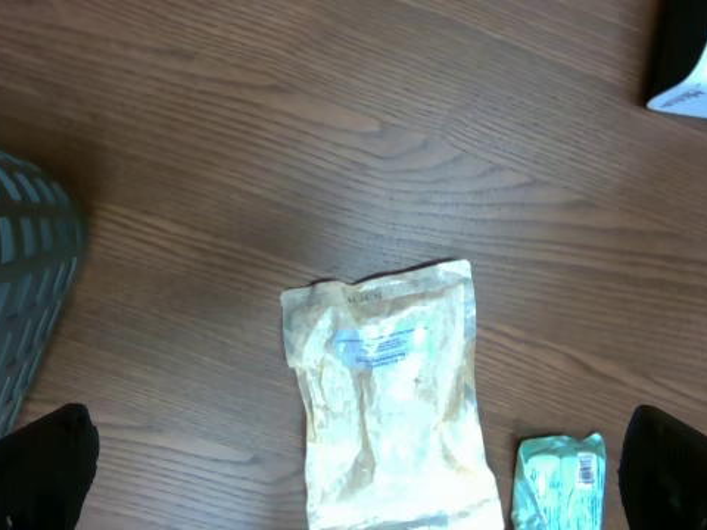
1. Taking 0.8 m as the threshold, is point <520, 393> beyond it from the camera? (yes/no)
no
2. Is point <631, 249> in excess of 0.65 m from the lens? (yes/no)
no
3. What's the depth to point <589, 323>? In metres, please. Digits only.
0.407
